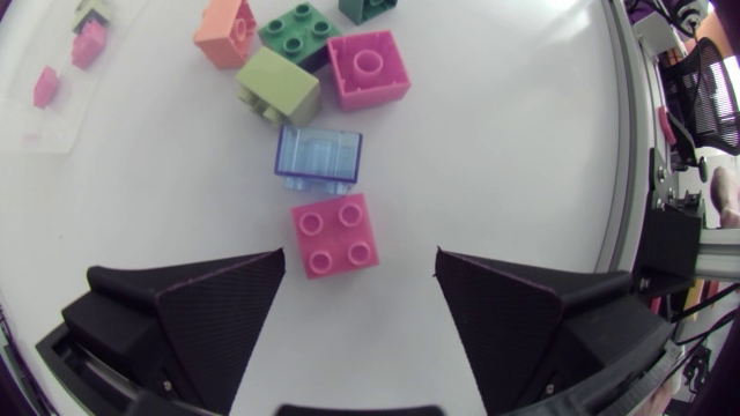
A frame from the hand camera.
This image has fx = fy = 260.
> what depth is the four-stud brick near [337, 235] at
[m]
0.105 metres
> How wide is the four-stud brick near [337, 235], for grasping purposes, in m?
0.031 metres
